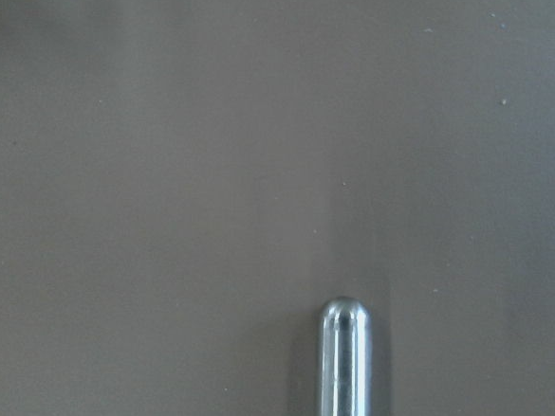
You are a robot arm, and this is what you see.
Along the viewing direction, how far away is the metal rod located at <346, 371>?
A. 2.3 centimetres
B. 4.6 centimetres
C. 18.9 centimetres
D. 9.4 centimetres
C
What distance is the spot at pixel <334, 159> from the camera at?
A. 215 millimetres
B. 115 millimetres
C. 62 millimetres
A
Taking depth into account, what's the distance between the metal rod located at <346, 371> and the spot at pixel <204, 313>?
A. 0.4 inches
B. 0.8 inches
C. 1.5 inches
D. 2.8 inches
D
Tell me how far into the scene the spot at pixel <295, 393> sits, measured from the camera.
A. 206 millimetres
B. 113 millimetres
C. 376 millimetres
A
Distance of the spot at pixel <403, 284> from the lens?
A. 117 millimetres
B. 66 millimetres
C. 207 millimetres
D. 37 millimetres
C
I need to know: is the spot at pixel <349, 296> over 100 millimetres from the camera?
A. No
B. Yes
B
